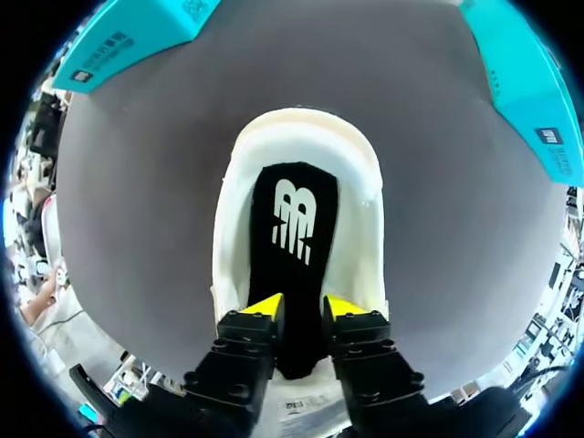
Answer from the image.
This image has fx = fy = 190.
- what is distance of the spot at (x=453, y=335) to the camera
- around 20.5 cm
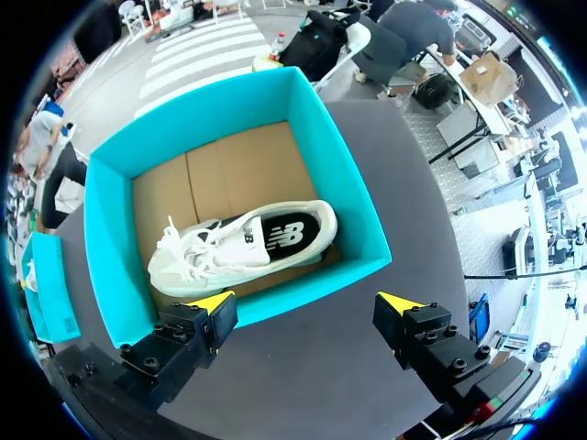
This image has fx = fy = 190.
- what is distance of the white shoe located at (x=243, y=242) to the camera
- around 20.2 cm
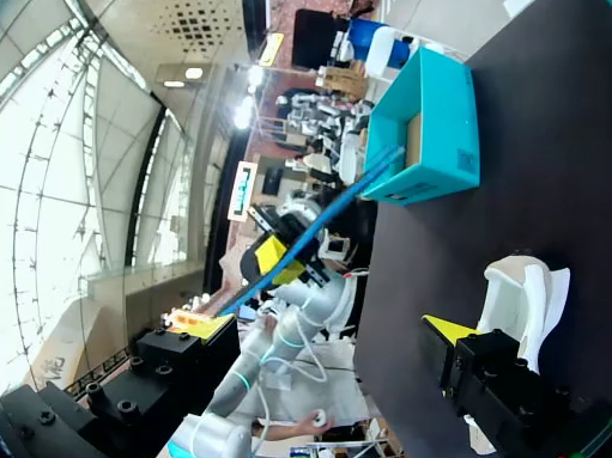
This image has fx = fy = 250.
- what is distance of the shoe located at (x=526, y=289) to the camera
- around 18.0 cm
